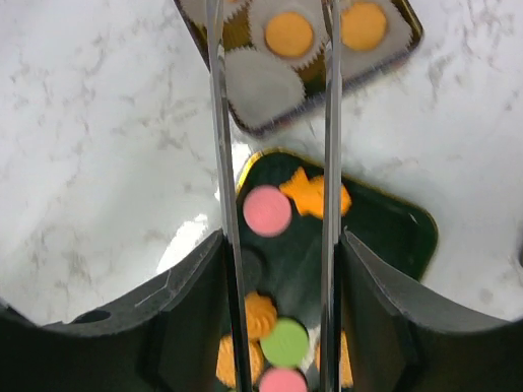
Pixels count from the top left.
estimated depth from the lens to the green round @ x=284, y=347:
364 mm
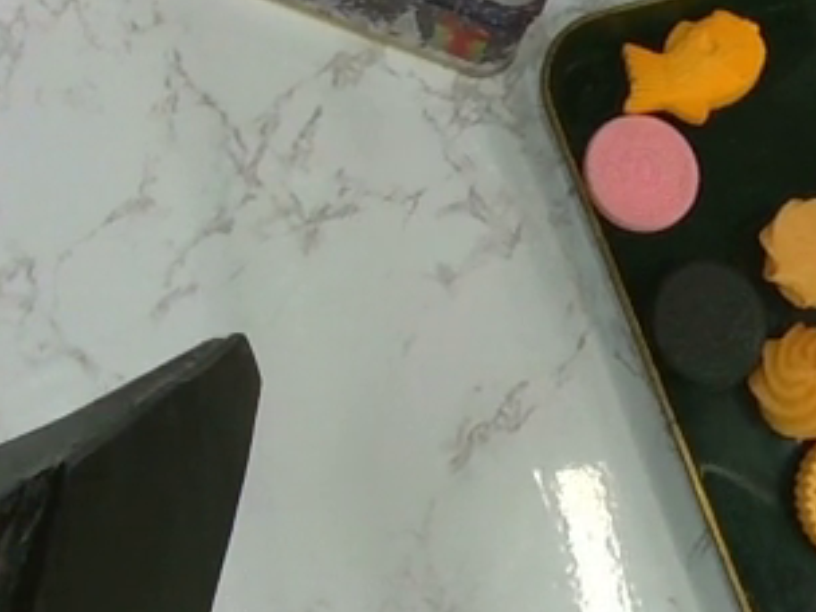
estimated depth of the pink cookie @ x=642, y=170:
392 mm
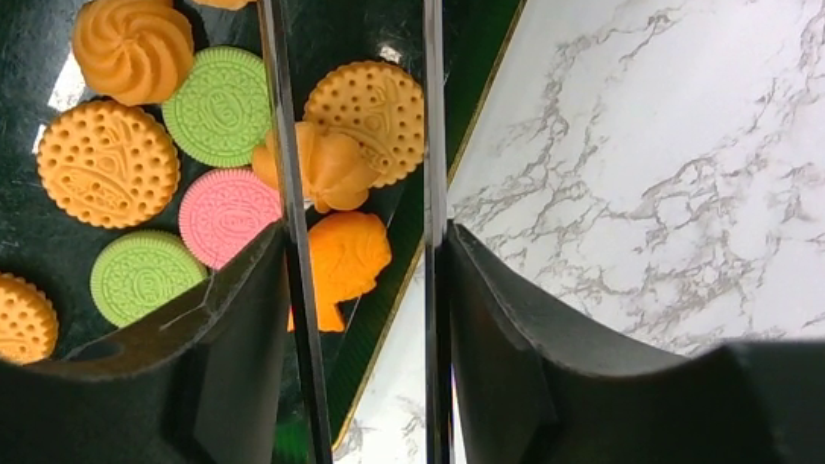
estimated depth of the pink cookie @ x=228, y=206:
225 mm
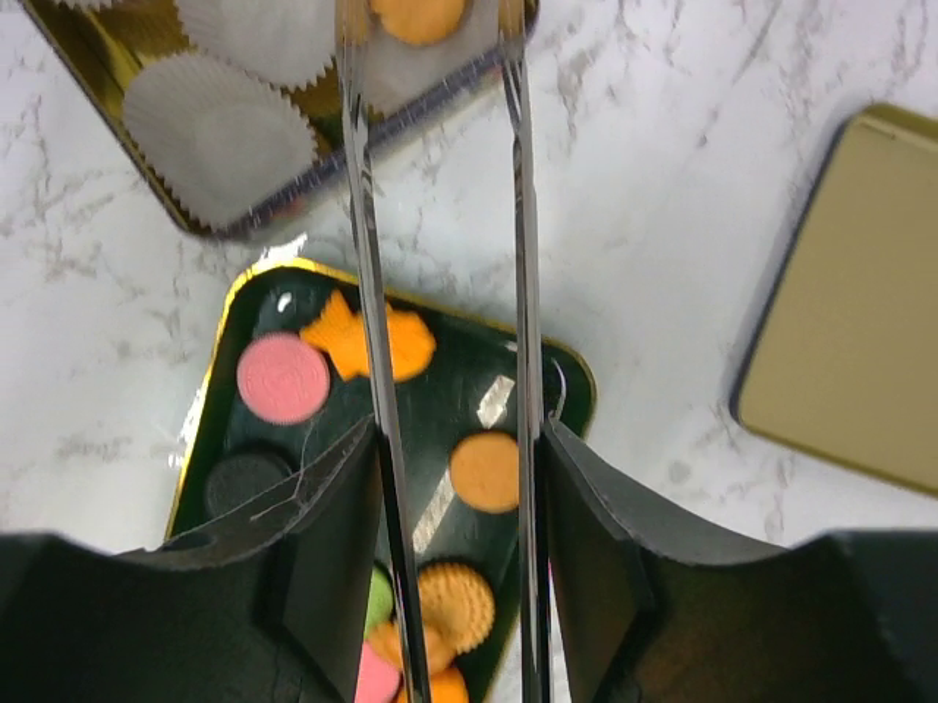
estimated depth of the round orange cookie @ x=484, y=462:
292 mm
